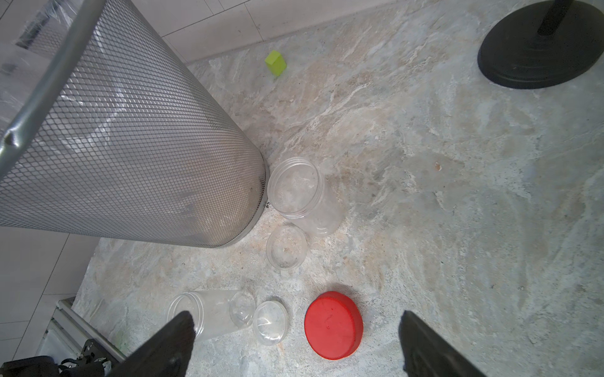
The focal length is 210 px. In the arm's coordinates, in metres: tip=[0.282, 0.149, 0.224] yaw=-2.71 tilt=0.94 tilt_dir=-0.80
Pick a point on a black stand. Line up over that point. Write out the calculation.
Black stand: at (544, 45)
Spot straight below the gripper: (362, 304)
Error right in the picture: about 0.245 m
Error up in the picture: about 0.270 m
Picture right, in the arm's axes = (cos(yaw), sin(yaw)) = (cos(-2.71), sin(-2.71)) = (-0.908, -0.418)
Picture up, in the arm's axes = (-sin(yaw), cos(yaw)) = (0.418, -0.908)
Move = error right * picture right + error up * picture up = 0.245 * (-0.908, -0.418) + 0.270 * (0.418, -0.908) = (-0.110, -0.348) m
New position = tip + move = (0.282, 0.149) + (-0.110, -0.348) = (0.172, -0.199) m
Length of the move = sqrt((-0.110)^2 + (-0.348)^2) = 0.365 m
Lined up already (within 0.02 m)? 0.365 >= 0.02, so no
